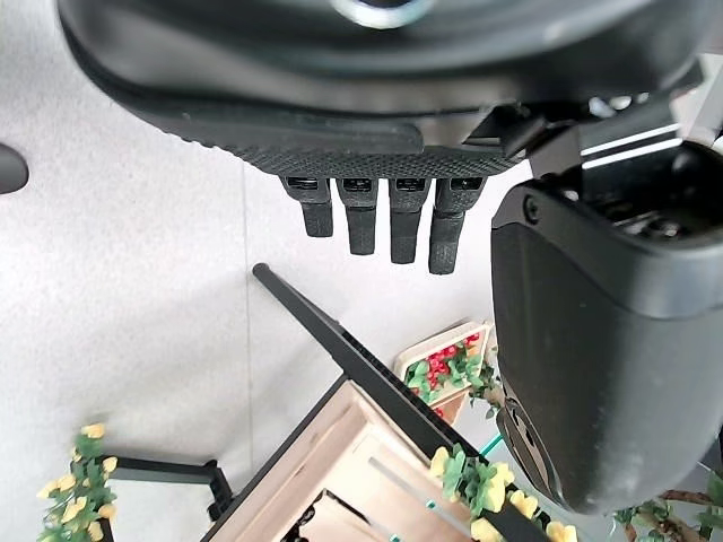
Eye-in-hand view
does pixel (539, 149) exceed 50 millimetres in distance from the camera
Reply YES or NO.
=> YES
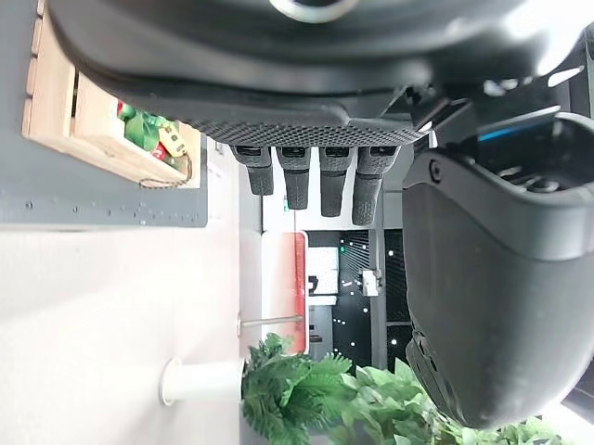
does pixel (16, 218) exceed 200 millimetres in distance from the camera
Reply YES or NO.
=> YES
